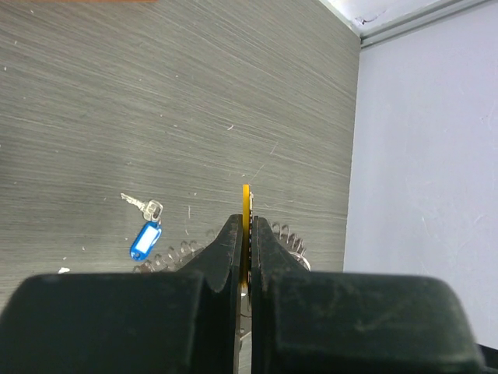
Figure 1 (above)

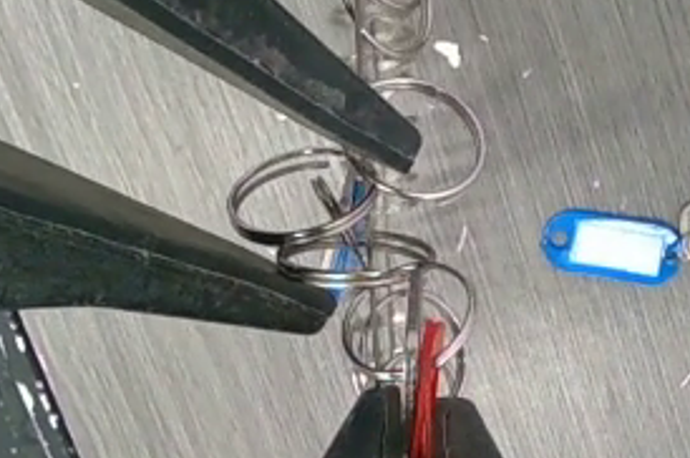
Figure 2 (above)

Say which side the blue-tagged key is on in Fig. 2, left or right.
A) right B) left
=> A)
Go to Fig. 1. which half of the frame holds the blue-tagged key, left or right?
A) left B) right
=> A)
